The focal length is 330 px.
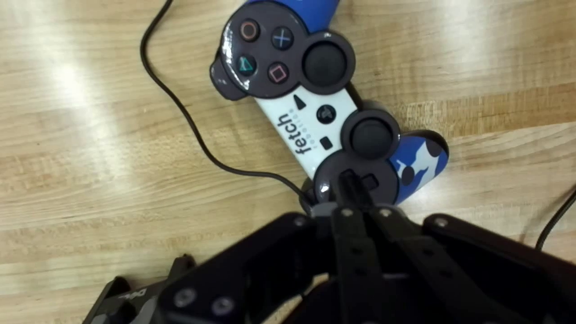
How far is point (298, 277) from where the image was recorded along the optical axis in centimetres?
12.1

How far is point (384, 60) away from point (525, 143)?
0.370 feet

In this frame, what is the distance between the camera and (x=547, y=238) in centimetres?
24.3

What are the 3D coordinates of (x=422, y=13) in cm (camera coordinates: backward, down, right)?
(-20.5, -9.2, 8.3)

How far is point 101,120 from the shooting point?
22.3 centimetres

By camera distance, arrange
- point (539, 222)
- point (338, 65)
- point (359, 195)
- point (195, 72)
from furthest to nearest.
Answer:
point (539, 222) → point (195, 72) → point (338, 65) → point (359, 195)

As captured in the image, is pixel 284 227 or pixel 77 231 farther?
pixel 77 231

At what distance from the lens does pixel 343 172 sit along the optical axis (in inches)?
7.06

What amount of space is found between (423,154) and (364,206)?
7.6 cm

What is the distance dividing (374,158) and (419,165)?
0.112 ft

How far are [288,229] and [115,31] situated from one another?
0.179 metres

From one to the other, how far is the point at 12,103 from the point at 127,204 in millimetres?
99

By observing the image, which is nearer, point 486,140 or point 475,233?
point 475,233

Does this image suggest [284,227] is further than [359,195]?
No

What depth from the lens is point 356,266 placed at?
0.089m

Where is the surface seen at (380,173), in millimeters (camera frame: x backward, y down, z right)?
(-177, 6, 49)

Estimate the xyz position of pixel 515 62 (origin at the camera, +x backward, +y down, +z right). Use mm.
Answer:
(-212, -64, 145)

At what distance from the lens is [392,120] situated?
0.558 ft

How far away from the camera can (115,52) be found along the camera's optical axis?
212mm

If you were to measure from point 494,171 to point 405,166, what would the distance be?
9.1cm

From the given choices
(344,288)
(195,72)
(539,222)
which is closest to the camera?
(344,288)

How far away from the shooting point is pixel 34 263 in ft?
0.827

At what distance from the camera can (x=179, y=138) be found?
0.226 m
